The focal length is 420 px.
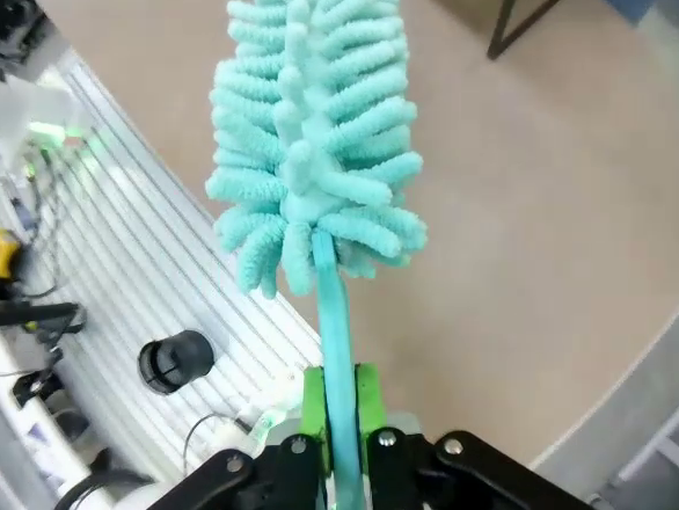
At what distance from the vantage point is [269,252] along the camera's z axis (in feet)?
0.493

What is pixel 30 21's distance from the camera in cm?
149.9

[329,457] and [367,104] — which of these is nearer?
[329,457]

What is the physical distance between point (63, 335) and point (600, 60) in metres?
0.992

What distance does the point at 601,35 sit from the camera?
0.413 meters

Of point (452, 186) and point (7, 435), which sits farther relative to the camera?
point (7, 435)

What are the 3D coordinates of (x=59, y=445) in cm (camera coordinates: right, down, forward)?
(-49.7, 33.5, 56.9)

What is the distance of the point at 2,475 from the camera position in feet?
1.909

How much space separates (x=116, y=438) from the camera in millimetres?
655

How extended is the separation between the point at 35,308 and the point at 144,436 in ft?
1.026

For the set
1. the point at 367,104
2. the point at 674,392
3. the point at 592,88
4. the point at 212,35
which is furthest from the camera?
the point at 674,392

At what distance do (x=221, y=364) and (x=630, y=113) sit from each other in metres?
0.685

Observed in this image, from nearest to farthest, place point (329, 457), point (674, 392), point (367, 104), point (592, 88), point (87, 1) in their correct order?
1. point (329, 457)
2. point (367, 104)
3. point (592, 88)
4. point (87, 1)
5. point (674, 392)

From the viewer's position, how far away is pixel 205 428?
2.058 feet

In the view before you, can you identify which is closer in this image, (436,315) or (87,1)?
(436,315)

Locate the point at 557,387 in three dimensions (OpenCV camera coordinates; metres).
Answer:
(0.255, 0.152, 0.424)

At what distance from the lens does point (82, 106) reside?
2.236 ft

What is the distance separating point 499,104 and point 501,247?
164mm

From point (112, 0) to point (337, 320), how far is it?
69.0 cm

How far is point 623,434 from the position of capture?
3.862ft

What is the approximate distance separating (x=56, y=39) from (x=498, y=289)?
91.22 inches

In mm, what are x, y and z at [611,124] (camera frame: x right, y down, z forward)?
(328, -160, 414)

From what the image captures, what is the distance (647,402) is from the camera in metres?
1.165
